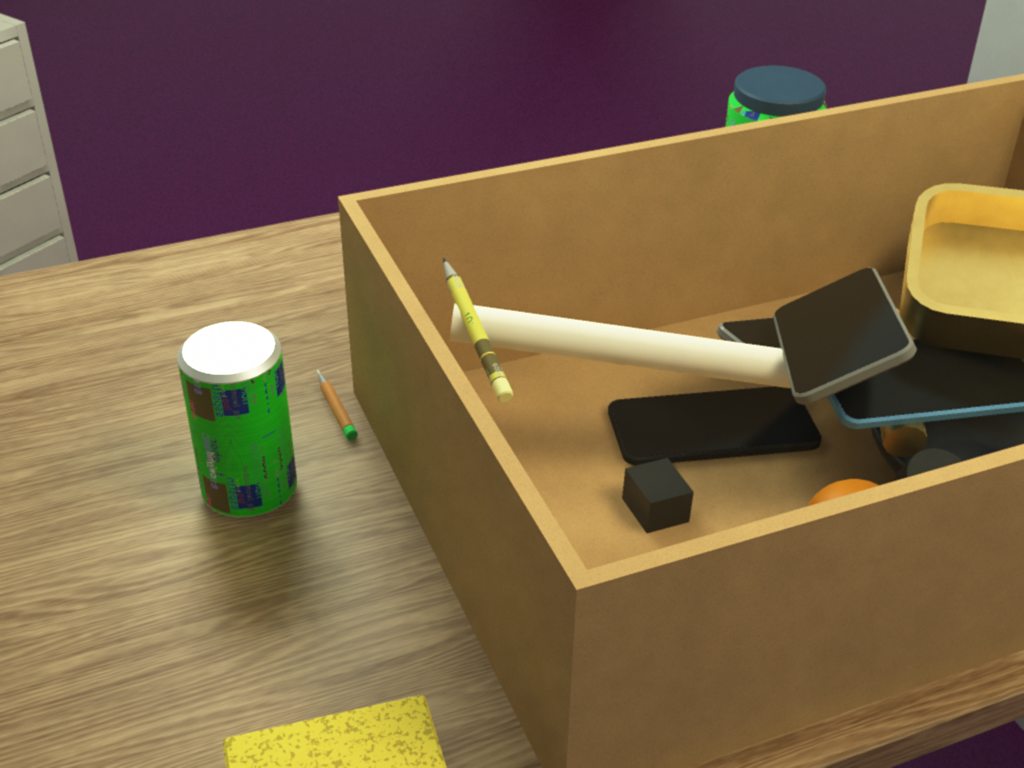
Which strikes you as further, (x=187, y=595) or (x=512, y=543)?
(x=187, y=595)

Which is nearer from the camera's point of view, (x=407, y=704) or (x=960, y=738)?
(x=407, y=704)

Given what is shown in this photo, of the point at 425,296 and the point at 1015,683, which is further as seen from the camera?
the point at 425,296

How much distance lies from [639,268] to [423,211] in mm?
197

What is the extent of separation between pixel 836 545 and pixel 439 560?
28.7cm

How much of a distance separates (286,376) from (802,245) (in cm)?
43.7

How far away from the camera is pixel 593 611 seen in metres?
0.606

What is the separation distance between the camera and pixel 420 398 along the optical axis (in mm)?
792

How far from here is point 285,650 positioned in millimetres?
782

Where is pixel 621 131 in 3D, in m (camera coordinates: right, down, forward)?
(0.253, -0.583, 2.965)

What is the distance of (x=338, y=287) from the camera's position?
1.108 meters

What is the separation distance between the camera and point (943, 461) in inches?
31.97

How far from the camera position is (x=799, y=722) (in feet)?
2.413

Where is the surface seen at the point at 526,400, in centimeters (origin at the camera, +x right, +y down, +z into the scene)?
(1.1, 1.3, 97.8)

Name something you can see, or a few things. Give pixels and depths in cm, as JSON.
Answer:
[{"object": "pen", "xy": [478, 335], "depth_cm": 81.5}, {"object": "block", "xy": [657, 495], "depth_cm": 85.2}]

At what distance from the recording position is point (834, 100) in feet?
10.211

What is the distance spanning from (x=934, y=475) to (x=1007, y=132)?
538mm

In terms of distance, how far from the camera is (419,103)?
307.5 cm
